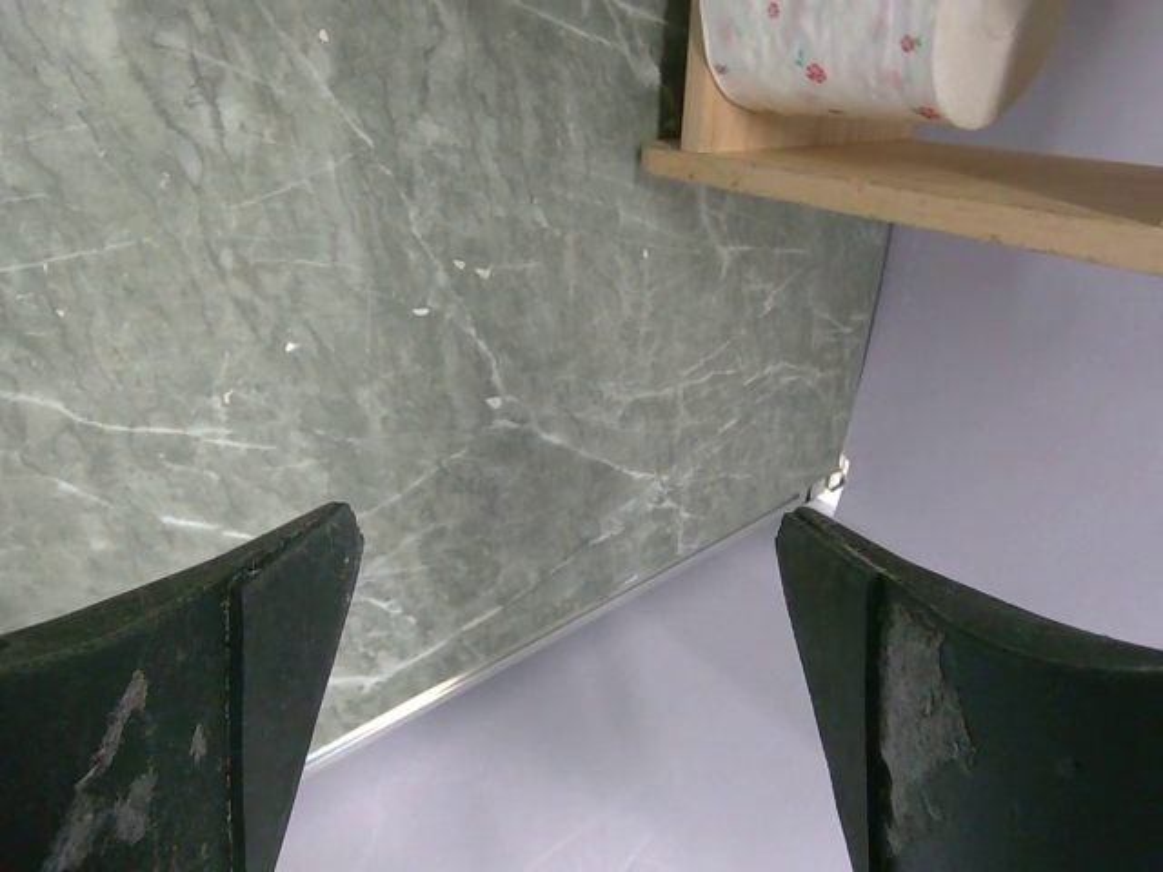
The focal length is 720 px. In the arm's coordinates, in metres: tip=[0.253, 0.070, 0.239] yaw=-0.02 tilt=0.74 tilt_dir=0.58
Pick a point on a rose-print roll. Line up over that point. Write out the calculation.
Rose-print roll: at (854, 55)
Where the gripper would land: (267, 267)
Gap right in the image ≈ 0.194 m
Gap up in the image ≈ 0.085 m
Image right, in the arm's axes = (cos(yaw), sin(yaw)) = (cos(-0.02), sin(-0.02)) = (1.000, -0.020)
Image up, in the arm's axes = (-sin(yaw), cos(yaw)) = (0.020, 1.000)
Move = gap right · image right + gap up · image up = 0.194 · (1.000, -0.020) + 0.085 · (0.020, 1.000) = (0.196, 0.081) m
Target = tip + move = (0.253, 0.070) + (0.196, 0.081) = (0.449, 0.151) m
Length of the move = √(0.196² + 0.081²) = 0.212 m
Lined up before moving (within 0.02 m)? 0.212 ≥ 0.02, so no
